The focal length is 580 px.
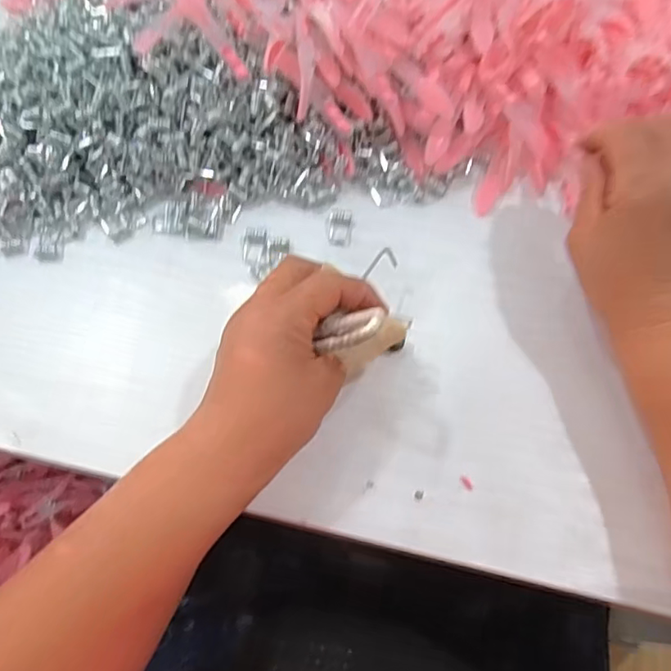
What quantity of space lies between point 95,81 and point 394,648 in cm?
44.9

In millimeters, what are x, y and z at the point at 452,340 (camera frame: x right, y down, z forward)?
(72, 3, 358)

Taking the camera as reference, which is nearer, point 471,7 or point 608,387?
point 608,387

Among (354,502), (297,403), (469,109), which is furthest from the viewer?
(469,109)

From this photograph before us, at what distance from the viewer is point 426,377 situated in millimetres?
348

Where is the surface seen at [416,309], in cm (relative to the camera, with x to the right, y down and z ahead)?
(5.2, -1.6, 36.7)

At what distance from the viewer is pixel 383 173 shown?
0.402 m

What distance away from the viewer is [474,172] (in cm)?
40.7

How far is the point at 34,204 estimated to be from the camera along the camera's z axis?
386 mm

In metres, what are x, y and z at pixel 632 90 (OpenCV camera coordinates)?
(0.195, -0.161, 0.381)

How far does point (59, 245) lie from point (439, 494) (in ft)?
0.956

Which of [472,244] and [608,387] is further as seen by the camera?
[472,244]

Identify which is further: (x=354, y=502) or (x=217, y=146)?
(x=217, y=146)

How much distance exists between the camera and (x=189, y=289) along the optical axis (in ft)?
1.236

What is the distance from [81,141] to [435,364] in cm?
27.2

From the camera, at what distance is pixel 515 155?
400mm

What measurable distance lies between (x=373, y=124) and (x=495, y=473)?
24.3 cm

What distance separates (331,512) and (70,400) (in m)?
0.172

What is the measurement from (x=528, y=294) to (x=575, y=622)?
269 mm

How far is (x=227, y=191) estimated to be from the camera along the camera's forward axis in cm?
39.4

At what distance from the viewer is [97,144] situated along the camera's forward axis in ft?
1.253

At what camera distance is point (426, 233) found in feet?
1.286

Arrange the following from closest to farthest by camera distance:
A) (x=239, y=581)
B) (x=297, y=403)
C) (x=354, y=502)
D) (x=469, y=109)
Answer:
(x=297, y=403) < (x=354, y=502) < (x=469, y=109) < (x=239, y=581)
